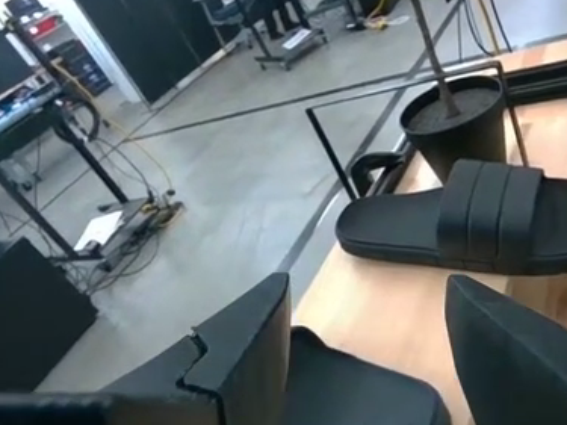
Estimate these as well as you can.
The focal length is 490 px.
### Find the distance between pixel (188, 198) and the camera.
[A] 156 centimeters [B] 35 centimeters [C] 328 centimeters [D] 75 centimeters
[C] 328 centimeters

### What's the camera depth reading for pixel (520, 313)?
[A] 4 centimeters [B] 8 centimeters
[B] 8 centimeters

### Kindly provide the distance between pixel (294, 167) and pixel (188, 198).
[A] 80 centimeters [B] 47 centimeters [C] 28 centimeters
[A] 80 centimeters

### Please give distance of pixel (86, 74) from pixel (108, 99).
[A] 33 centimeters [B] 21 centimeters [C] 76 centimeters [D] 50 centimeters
[A] 33 centimeters

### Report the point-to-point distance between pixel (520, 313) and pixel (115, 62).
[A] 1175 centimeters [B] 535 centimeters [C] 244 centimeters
[B] 535 centimeters

